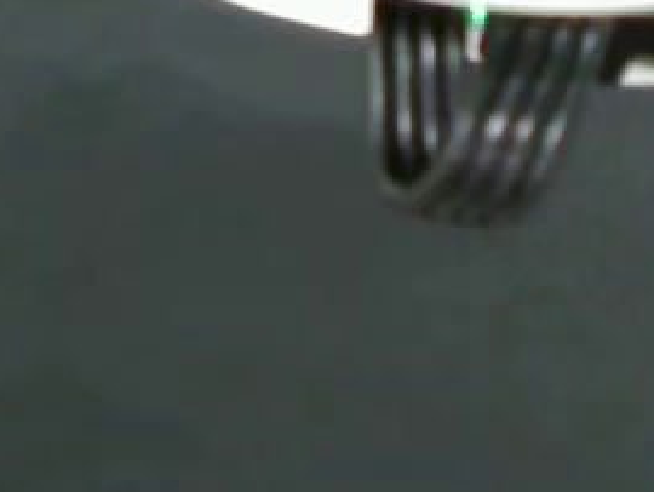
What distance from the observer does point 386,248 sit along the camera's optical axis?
400 millimetres

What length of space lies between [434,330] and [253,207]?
60 mm

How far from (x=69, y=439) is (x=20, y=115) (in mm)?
100

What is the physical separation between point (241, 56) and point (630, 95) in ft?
0.36

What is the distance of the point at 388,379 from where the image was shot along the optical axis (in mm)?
384

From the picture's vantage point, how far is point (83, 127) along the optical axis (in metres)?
0.42

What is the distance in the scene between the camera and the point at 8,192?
407mm

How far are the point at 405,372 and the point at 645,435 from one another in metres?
0.06

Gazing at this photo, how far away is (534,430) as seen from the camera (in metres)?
0.38

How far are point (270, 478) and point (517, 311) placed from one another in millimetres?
79

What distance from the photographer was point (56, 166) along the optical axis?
0.41m

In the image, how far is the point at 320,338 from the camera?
389 mm

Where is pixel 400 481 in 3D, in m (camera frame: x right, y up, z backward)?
(0.018, -0.059, -0.372)

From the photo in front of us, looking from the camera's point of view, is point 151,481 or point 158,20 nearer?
point 151,481

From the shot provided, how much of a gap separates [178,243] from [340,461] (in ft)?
0.25

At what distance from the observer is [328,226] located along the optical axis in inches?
15.88

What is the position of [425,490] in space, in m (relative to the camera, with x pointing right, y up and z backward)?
(0.024, -0.061, -0.371)

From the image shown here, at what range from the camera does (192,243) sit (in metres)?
0.40

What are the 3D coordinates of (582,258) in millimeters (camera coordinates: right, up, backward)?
(67, -3, -400)

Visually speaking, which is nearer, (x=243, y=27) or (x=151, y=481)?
(x=151, y=481)
